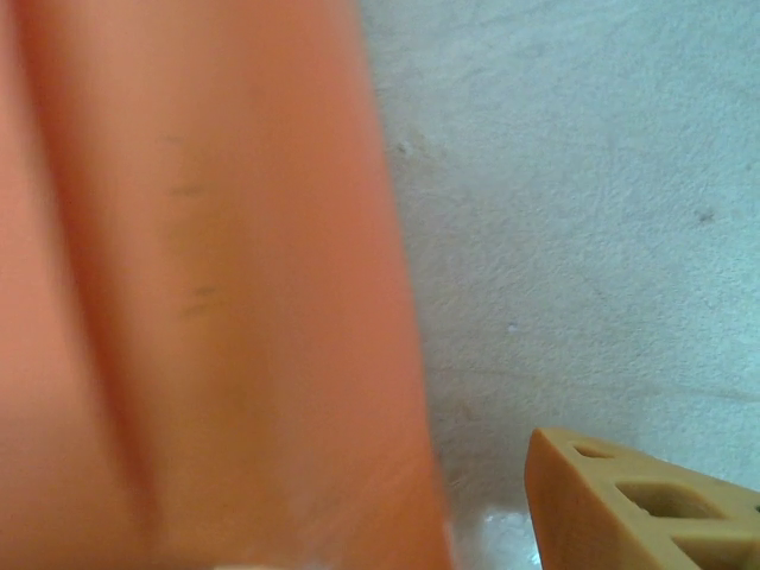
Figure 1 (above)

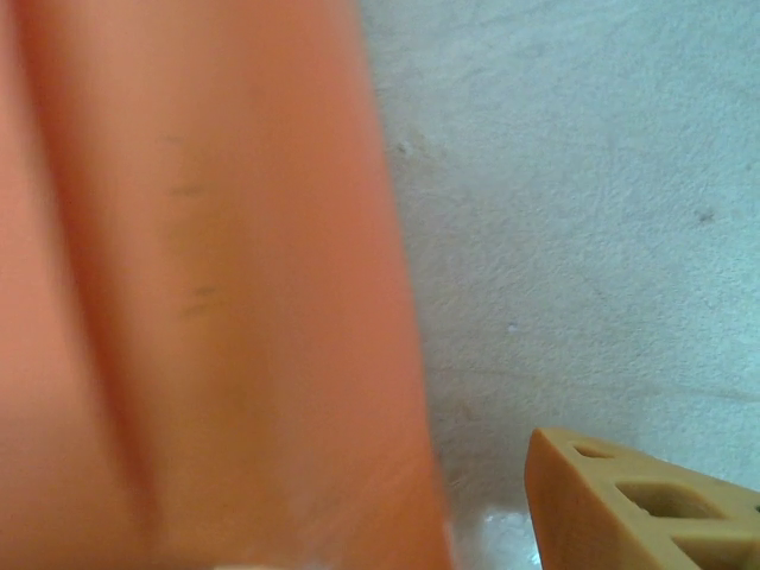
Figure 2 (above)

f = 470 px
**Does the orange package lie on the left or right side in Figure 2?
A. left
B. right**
A

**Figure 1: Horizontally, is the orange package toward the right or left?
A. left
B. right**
A

